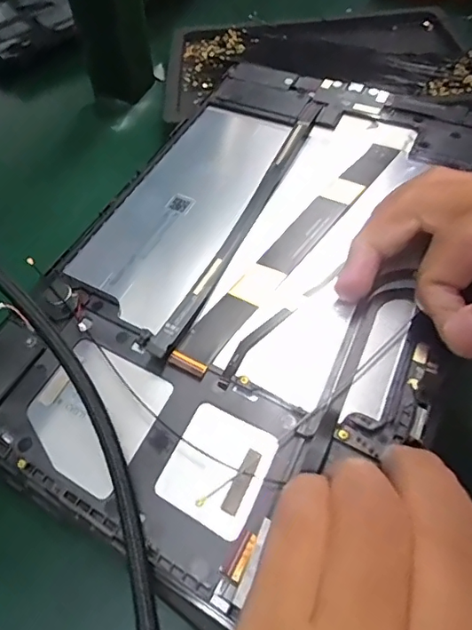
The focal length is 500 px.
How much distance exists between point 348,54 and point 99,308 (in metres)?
0.33

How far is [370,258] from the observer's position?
0.18 meters

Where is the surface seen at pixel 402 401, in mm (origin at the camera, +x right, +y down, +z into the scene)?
(52, 25, 173)

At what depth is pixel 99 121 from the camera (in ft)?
1.27

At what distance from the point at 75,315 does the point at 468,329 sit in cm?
13.4

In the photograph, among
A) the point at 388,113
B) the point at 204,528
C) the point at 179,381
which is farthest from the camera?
the point at 388,113

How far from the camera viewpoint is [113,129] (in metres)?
0.38

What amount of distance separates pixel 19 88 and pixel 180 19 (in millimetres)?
192

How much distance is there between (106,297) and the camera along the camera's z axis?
0.20 metres

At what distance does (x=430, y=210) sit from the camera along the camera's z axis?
178 mm

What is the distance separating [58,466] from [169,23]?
18.86 inches

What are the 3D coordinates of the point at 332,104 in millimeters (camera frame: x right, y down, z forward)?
(51, -112, 253)

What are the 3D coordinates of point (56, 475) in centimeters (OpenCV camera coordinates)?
(-5.7, 4.9, 16.4)

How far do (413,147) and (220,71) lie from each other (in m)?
0.23

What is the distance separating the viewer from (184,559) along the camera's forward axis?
0.15 m

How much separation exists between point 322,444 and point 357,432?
0.038 ft

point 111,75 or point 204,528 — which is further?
point 111,75

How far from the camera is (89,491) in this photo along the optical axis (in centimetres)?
16.2

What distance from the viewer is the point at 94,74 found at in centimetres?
37.7

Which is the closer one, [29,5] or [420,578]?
[420,578]

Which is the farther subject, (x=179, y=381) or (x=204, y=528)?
(x=179, y=381)

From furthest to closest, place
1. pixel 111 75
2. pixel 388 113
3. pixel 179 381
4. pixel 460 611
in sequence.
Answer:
pixel 111 75 > pixel 388 113 > pixel 179 381 > pixel 460 611

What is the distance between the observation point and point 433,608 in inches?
4.34
